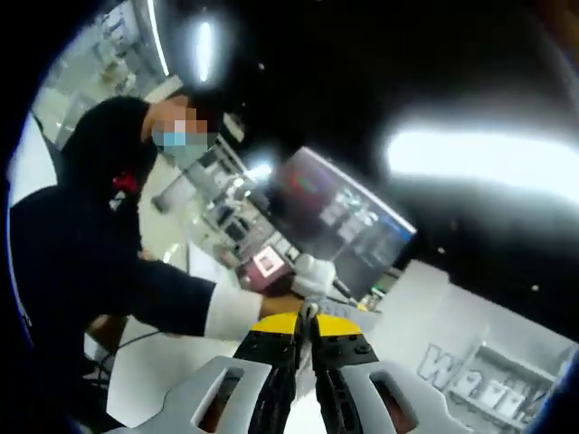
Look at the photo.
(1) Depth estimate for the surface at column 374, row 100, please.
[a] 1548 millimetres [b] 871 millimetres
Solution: a
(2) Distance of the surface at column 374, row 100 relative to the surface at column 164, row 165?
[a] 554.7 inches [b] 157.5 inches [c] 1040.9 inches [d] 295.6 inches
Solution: b
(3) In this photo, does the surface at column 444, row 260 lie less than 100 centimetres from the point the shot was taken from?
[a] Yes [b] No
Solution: b
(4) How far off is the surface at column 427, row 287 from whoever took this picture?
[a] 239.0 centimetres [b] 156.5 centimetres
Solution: a
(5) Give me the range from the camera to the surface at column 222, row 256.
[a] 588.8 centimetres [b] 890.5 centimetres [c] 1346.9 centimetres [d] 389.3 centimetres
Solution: d
